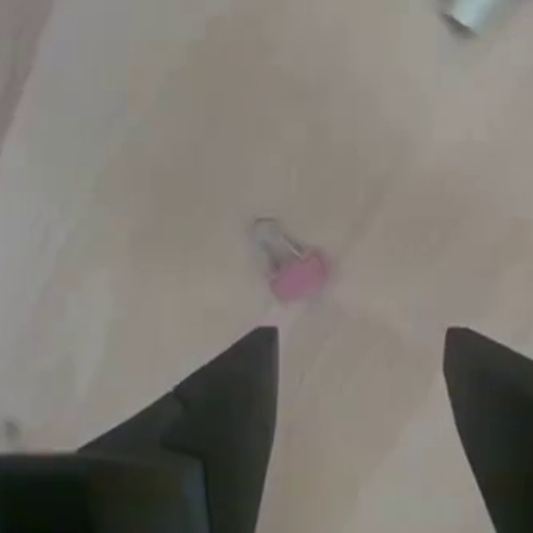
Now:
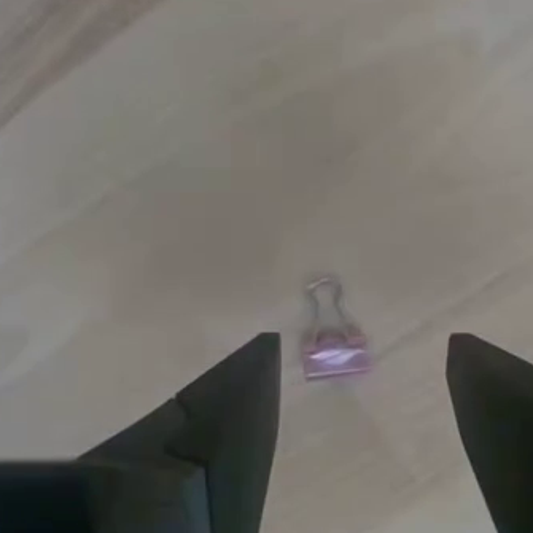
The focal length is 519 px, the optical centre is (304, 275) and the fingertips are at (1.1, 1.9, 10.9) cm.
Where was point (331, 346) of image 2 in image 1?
[289, 266]
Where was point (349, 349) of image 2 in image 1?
[305, 261]
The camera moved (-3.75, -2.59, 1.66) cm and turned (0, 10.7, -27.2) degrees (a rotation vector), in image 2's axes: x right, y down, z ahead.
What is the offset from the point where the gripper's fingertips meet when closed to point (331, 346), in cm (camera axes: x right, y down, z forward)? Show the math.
Same point in image 1: (289, 266)
Lens distortion: small
With the camera's turn undone = (289, 266) rotated by (0, -10.7, 27.2) degrees = (200, 237)
Shift in x = 200 - 331 = -131 px
Pixels from centre = 200 - 304 = -104 px
Depth = (focal length * move right - pixels from centre * move ahead) / shift = (519 * (-3.75) - (-104) * 1.66) / (-131) = (-1946.25 - (-172.64)) / (-131) = -1773.61 / (-131) = 13.5 cm
Right of the camera = (x - centre x) * depth / focal length = (331 - 304) * 13.5 / 519 = 0.7 cm
Down from the camera = (y - centre y) * depth / focal length = (346 - 275) * 13.5 / 519 = 1.8 cm
Offset = (right, down, depth) - fingertips = (0.7, 1.8, 13.5) - (1.1, 1.9, 10.9) = (-0.4, -0.1, 2.6) cm
Between the fingers? no
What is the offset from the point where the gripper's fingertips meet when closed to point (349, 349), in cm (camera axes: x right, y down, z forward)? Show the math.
Same point in image 1: (305, 261)
Lens distortion: small
With the camera's turn undone = (305, 261) rotated by (0, -10.7, 27.2) degrees = (217, 240)
Shift in x = 217 - 349 = -132 px
Pixels from centre = 217 - 304 = -87 px
Depth = (focal length * move right - pixels from centre * move ahead) / shift = (519 * (-3.75) - (-87) * 1.66) / (-132) = (-1946.25 - (-144.42)) / (-132) = -1801.83 / (-132) = 13.7 cm
Right of the camera = (x - centre x) * depth / focal length = (349 - 304) * 13.7 / 519 = 1.2 cm
Down from the camera = (y - centre y) * depth / focal length = (349 - 275) * 13.7 / 519 = 2.0 cm
Offset = (right, down, depth) - fingertips = (1.2, 2.0, 13.7) - (1.1, 1.9, 10.9) = (0.1, 0.1, 2.8) cm
Between the fingers? no
